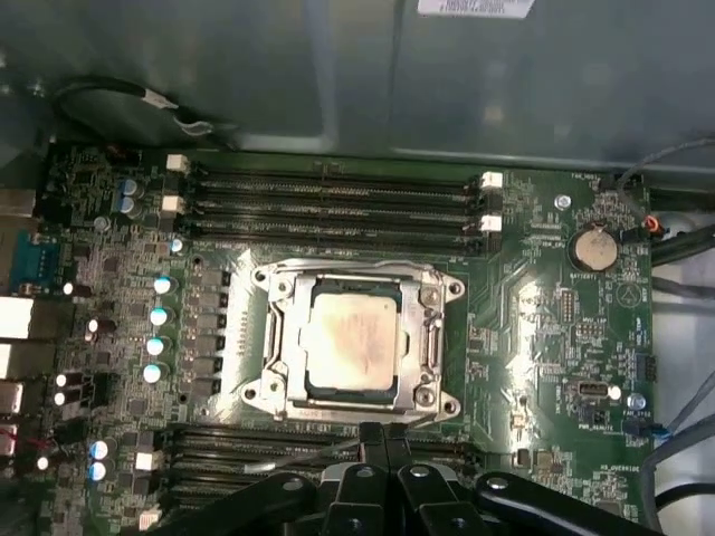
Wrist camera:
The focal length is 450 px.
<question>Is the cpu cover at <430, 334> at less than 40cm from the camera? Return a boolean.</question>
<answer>true</answer>
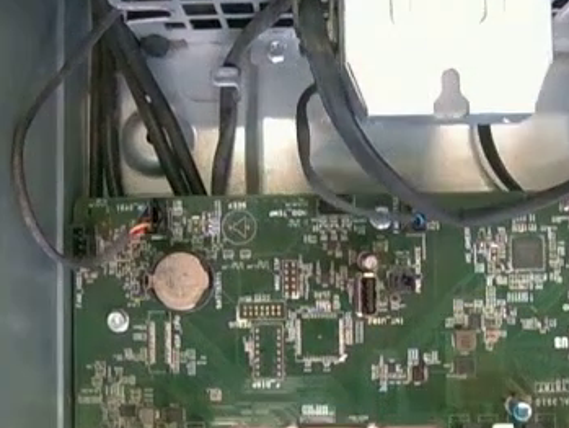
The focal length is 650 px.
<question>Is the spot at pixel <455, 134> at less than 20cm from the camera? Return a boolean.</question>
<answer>false</answer>
